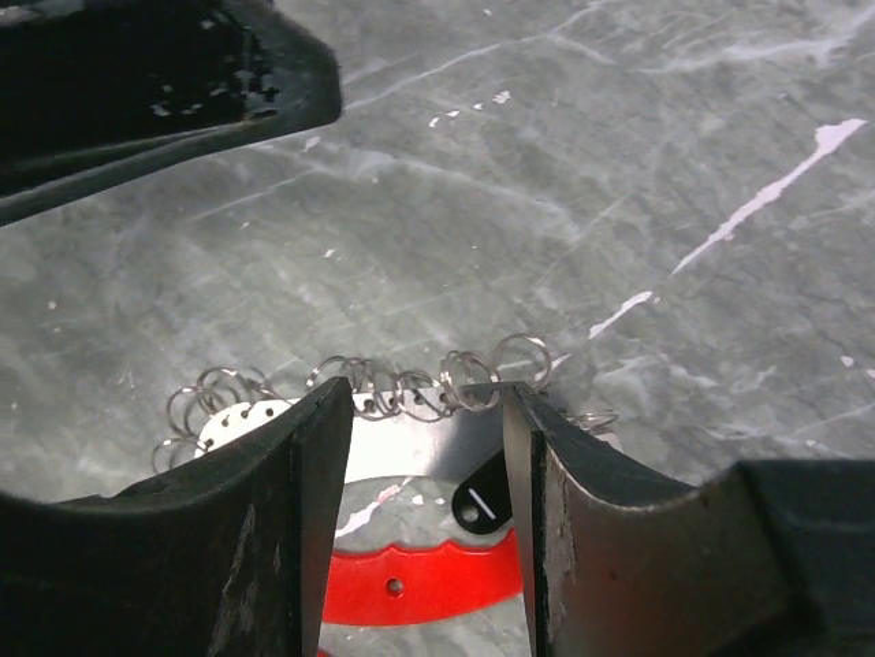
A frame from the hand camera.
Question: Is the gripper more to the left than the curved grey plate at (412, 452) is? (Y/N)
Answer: N

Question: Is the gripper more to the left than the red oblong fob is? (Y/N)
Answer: N

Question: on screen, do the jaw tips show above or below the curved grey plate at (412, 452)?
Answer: above

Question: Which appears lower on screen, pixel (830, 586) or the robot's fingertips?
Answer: pixel (830, 586)

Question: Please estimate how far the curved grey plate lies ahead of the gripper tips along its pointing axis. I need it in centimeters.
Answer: 1.4 cm

